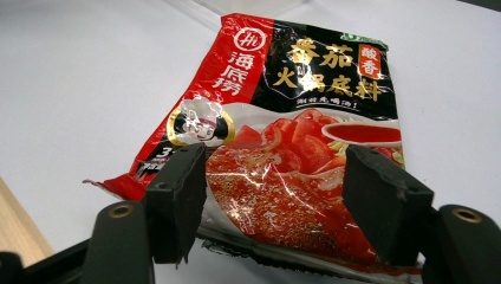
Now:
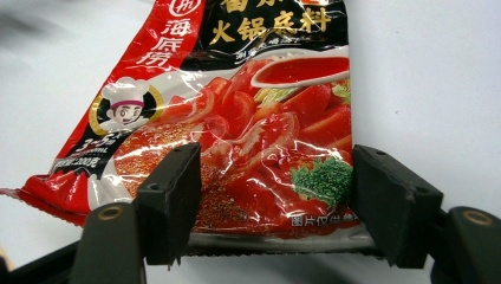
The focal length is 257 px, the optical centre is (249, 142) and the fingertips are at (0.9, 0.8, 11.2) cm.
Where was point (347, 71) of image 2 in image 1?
[400, 141]
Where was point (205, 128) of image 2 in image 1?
[282, 158]
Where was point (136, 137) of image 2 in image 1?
[221, 155]
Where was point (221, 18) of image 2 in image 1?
[287, 65]
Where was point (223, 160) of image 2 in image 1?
[305, 186]
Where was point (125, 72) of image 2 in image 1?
[200, 92]
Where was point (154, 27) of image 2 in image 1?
[221, 54]
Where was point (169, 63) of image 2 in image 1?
[239, 93]
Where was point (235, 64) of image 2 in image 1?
[297, 108]
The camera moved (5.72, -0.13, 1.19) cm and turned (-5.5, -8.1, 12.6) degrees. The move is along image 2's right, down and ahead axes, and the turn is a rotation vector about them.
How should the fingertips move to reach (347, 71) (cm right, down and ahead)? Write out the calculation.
Match in image 1: (400, 141)
Lens distortion: small
Without the rotation = (400, 141) rotated by (5.5, 8.1, -12.6) degrees = (448, 74)
Parallax in x = 448 - 347 = 101 px
Pixels from centre = 448 - 249 = 199 px
Depth = (focal length * move right - pixels from centre * move ahead) / parallax = (257 * 5.72 - 199 * 1.19) / 101 = (1470.04 - 236.81) / 101 = 1233.23 / 101 = 12.2 cm
Right of the camera = (x - centre x) * depth / focal length = (347 - 249) * 12.2 / 257 = 4.7 cm
Down from the camera = (y - centre y) * depth / focal length = (71 - 142) * 12.2 / 257 = -3.4 cm
From the fingertips = (right, down, depth) - fingertips = (4.7, -3.4, 12.2) - (0.9, 0.8, 11.2) = (3.8, -4.2, 1.0) cm
Would the fingertips close on that exact spot? no
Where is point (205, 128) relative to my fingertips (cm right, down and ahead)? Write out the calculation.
Match in image 1: (282, 158)
Lens distortion: small
Without the rotation = (282, 158) rotated by (5.5, 8.1, -12.6) degrees = (320, 122)
Parallax in x = 320 - 205 = 115 px
Pixels from centre = 320 - 249 = 71 px
Depth = (focal length * move right - pixels from centre * move ahead) / parallax = (257 * 5.72 - 71 * 1.19) / 115 = (1470.04 - 84.49) / 115 = 1385.55 / 115 = 12.0 cm
Right of the camera = (x - centre x) * depth / focal length = (205 - 249) * 12.0 / 257 = -2.1 cm
Down from the camera = (y - centre y) * depth / focal length = (128 - 142) * 12.0 / 257 = -0.7 cm
From the fingertips = (right, down, depth) - fingertips = (-2.1, -0.7, 12.0) - (0.9, 0.8, 11.2) = (-3.0, -1.5, 0.8) cm
Would the fingertips close on that exact spot? maybe
